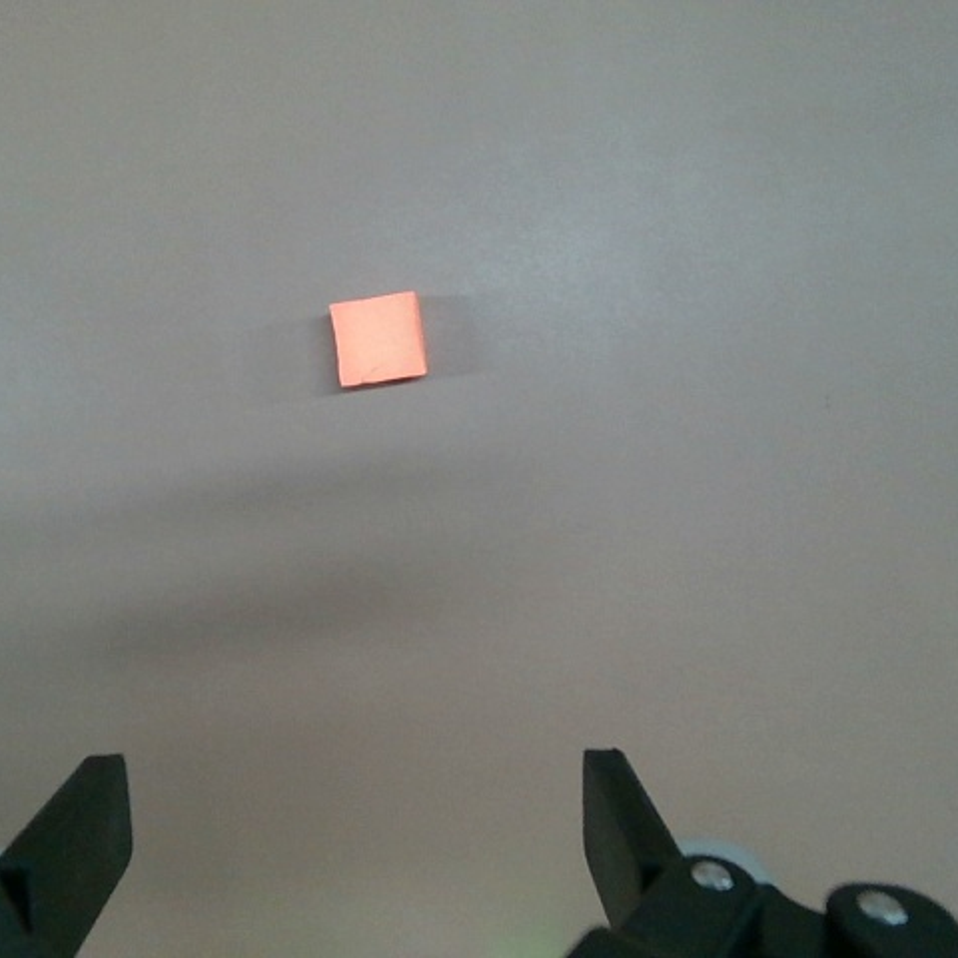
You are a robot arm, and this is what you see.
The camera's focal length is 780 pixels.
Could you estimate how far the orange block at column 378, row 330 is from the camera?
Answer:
The orange block at column 378, row 330 lies at roughly 22.1 in from the camera.
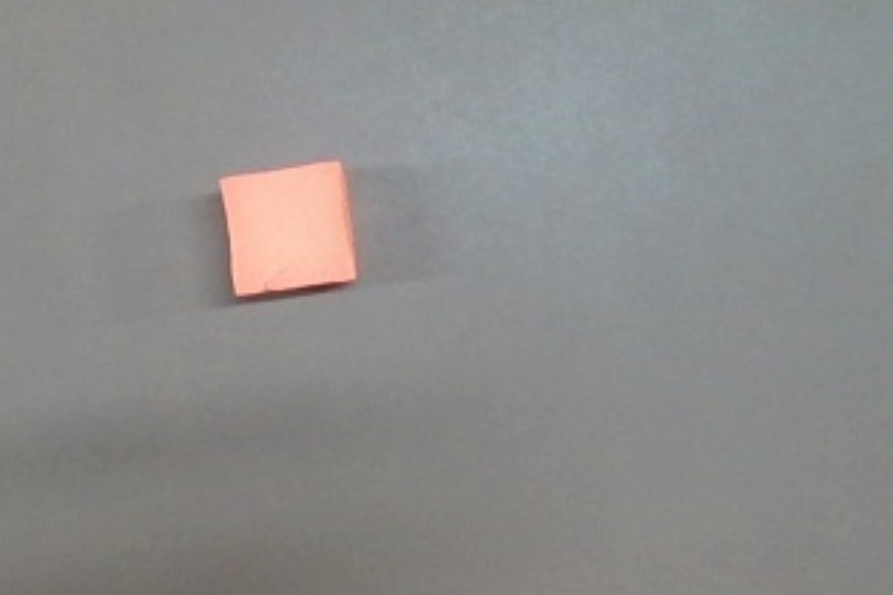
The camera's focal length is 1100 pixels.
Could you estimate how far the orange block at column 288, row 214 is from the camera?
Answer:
The orange block at column 288, row 214 lies at roughly 22.1 in from the camera.
